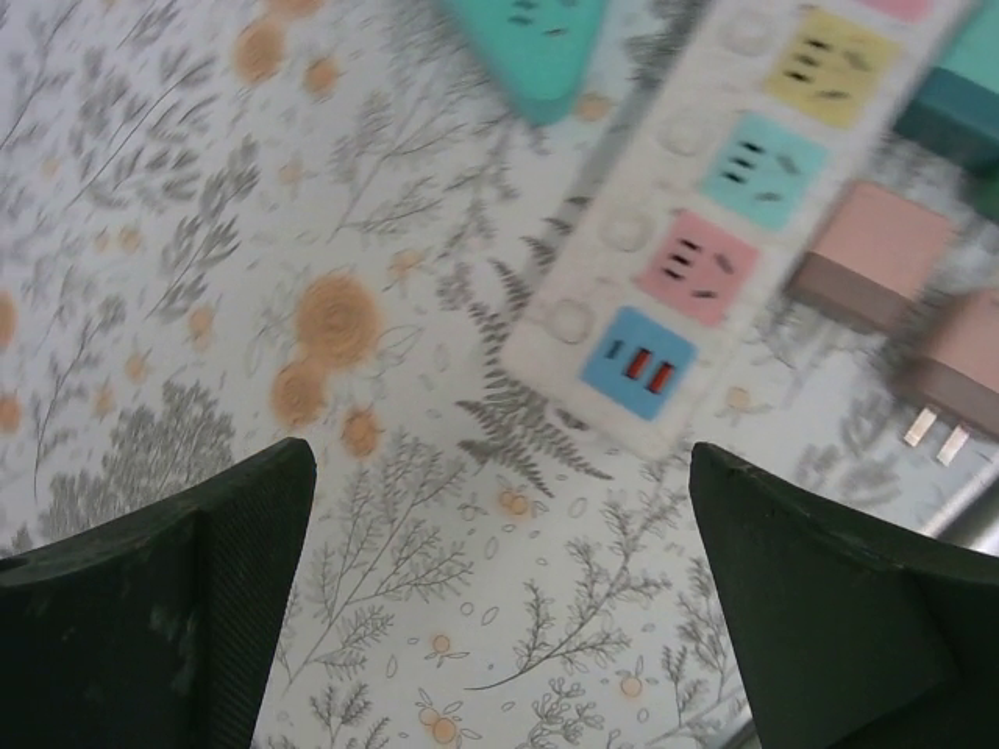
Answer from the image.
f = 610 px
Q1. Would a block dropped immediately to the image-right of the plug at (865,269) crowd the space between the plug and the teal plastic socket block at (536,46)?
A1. No

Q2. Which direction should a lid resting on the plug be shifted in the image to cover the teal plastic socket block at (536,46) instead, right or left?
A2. Left

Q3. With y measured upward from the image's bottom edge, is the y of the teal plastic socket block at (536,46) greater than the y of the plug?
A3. Yes

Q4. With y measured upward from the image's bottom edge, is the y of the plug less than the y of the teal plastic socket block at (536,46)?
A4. Yes

